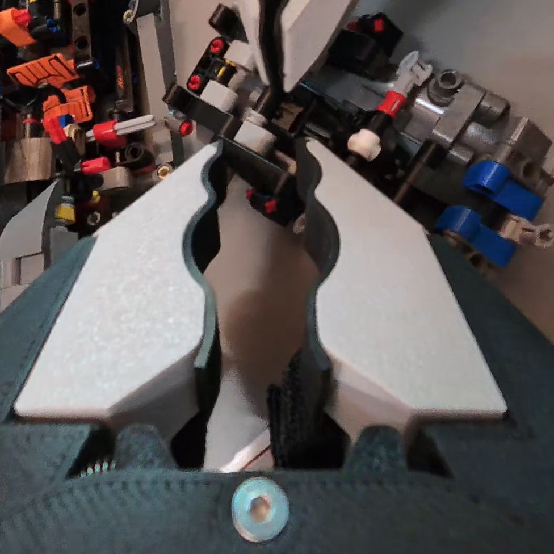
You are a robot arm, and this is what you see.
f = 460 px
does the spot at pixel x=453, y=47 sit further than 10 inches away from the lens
No

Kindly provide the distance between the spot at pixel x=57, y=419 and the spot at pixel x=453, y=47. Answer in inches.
I'd say 6.7 inches.

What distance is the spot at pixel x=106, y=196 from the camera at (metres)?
I'd estimate 0.172 metres.

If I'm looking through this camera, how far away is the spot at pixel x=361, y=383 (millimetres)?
I'd say 71 millimetres.

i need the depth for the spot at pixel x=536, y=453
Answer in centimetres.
Roughly 6.4 centimetres from the viewpoint.

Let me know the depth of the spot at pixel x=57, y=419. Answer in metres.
Looks like 0.066 metres.

